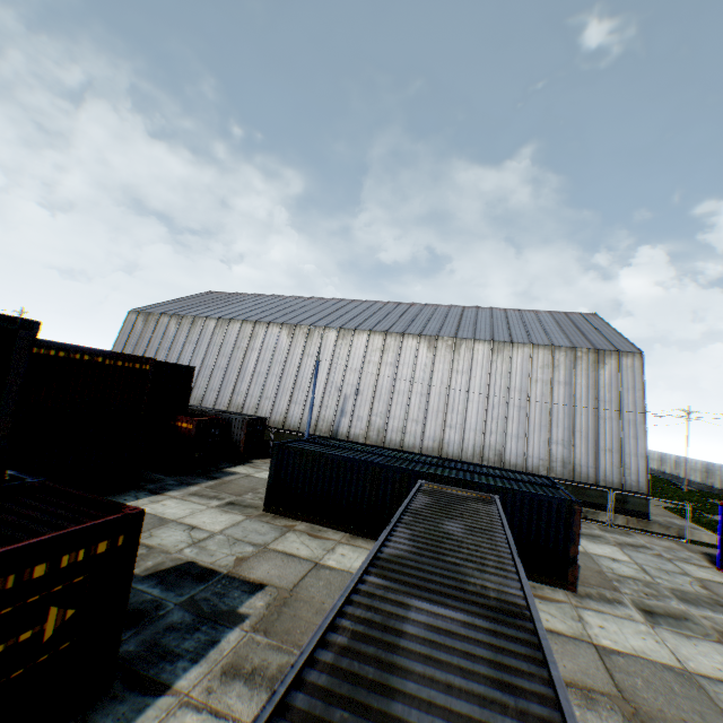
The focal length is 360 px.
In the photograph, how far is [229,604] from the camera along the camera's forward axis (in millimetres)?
8992

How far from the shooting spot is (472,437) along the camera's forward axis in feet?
86.8

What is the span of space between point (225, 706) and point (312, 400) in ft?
67.0

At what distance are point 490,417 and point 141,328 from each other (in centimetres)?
3569

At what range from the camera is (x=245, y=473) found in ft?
71.8

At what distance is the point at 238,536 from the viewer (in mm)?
13039

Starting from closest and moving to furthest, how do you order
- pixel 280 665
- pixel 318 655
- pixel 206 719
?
pixel 318 655 < pixel 206 719 < pixel 280 665

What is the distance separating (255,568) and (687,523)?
23.3m

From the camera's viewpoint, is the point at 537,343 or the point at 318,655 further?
the point at 537,343

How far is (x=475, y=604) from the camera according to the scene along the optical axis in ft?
16.7

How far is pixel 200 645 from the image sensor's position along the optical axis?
24.6 feet

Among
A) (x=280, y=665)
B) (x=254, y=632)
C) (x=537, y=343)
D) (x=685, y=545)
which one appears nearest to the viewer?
(x=280, y=665)

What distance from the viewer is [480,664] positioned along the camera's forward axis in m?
3.86

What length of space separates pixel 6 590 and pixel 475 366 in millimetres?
27315

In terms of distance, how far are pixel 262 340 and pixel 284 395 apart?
609 cm

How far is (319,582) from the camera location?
10.6 m

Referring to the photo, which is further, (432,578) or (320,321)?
(320,321)

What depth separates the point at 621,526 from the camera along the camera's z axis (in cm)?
2183

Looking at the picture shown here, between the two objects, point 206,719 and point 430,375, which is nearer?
point 206,719

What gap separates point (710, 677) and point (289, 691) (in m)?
11.7

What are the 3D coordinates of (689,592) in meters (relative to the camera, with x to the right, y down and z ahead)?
(12.38, 8.71, 13.63)

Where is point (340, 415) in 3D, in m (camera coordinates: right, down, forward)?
(-1.71, 4.39, 29.55)

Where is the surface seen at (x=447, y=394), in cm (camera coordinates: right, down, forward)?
(669, 258, 2798)
